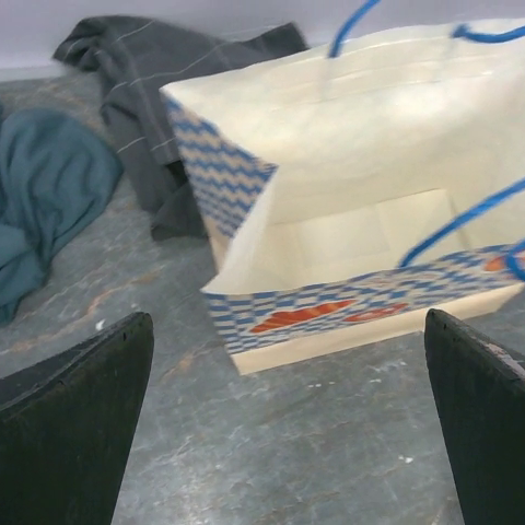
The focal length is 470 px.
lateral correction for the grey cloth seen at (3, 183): 0.28m left
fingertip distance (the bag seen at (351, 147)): 0.25m
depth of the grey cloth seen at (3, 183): 0.46m
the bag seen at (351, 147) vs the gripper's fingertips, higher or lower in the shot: higher
